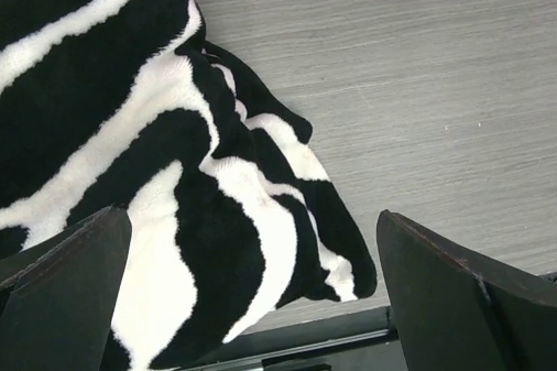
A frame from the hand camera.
Which way is the zebra blanket located at (x=53, y=96), left or right of the gripper jaws?
For the zebra blanket located at (x=53, y=96), it's left.
The zebra blanket located at (x=53, y=96) — how far ahead of the fingertips along the approach axis?
That'd be 7.3 cm.
